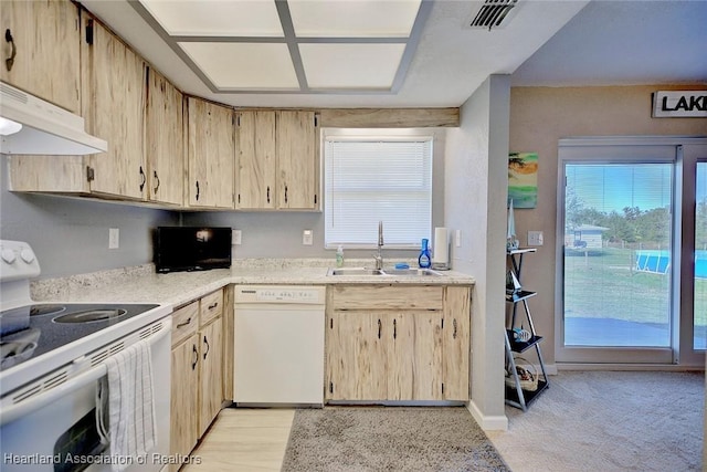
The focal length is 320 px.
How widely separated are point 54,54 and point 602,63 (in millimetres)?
3408

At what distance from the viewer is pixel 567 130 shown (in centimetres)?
283

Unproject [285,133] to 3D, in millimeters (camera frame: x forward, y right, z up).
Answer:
(2578, -551, 833)

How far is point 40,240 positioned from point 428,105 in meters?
2.53

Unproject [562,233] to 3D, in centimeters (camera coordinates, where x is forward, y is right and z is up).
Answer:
(283, 187, 2)

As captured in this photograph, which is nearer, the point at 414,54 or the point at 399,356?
the point at 414,54

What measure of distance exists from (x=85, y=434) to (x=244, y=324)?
4.07ft

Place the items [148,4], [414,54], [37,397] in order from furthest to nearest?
[414,54]
[148,4]
[37,397]

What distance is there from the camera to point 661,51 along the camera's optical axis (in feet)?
7.63

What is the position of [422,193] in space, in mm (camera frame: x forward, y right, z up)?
(2943, 639, 389)

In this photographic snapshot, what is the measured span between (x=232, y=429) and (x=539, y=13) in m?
2.85

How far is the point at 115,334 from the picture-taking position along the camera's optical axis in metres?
1.08

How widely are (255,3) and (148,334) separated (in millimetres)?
1483

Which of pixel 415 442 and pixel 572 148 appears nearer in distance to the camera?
pixel 415 442

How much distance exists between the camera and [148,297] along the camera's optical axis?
5.05 ft

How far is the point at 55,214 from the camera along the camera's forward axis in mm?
1596

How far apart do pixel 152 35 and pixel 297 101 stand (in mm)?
1005

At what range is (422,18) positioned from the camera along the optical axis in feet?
4.79

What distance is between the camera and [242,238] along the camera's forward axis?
2.86 metres

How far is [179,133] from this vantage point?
89.3 inches

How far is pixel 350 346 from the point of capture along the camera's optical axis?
226cm

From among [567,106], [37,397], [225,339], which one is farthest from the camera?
[567,106]
